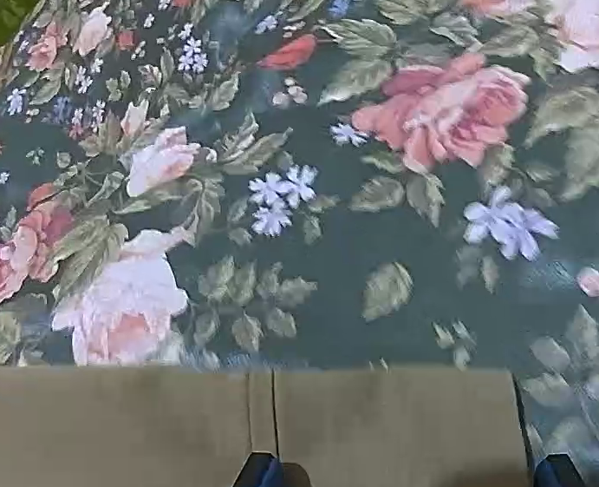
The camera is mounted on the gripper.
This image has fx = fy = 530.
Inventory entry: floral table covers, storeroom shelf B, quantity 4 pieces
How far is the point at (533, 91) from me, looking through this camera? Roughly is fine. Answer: 173 millimetres.
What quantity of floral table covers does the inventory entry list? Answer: The entry lists 4 pieces.
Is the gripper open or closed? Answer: Open
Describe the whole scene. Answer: A dark green surface printed with pink and red roses, small pale blue flowers and leaves fills most of the view. Along the bottom lies a plain olive-brown piece of fabric with a seam running down it, and the dark tips of two gripper fingers show at the bottom edge. A little bright green is visible in the top left corner.
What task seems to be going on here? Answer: Handling or folding a piece of fabric
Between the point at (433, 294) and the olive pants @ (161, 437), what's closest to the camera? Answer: The olive pants @ (161, 437).
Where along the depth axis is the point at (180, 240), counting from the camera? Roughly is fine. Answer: 172 millimetres.
